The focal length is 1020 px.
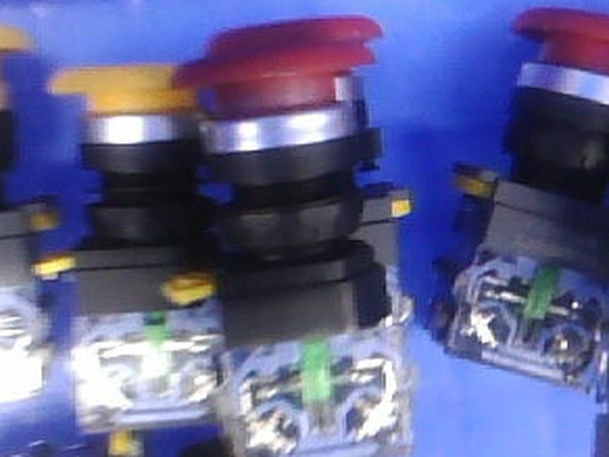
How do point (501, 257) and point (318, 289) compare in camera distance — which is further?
point (501, 257)

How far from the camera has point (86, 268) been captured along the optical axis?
21.0cm

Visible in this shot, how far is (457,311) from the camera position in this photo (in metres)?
0.222

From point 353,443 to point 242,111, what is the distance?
0.063 m

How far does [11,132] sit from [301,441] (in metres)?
0.090

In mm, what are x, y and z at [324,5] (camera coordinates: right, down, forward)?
(5, -54, 249)

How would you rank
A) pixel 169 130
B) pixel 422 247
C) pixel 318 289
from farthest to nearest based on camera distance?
1. pixel 422 247
2. pixel 169 130
3. pixel 318 289

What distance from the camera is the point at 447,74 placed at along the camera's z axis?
0.247 metres

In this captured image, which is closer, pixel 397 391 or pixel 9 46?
pixel 397 391

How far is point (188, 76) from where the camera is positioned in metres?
0.189

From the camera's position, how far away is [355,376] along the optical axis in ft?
0.609

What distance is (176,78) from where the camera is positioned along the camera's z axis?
19.2 centimetres

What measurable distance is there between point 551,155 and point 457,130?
0.032 metres

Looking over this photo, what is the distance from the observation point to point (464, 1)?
24.6 cm

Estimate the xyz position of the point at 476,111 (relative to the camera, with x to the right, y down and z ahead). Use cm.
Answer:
(4.1, -2.8, 24.8)

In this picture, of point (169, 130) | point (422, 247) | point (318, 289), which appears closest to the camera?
point (318, 289)

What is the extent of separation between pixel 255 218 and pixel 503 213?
6.1 cm

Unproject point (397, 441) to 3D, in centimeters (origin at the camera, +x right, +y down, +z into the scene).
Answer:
(1.7, 3.9, 18.7)

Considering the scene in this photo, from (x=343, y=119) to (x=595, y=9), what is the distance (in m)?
0.095

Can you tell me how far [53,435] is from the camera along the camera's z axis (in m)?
0.240

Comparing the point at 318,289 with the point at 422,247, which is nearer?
the point at 318,289

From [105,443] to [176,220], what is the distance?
55 millimetres

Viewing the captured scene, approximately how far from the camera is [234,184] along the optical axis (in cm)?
18.9
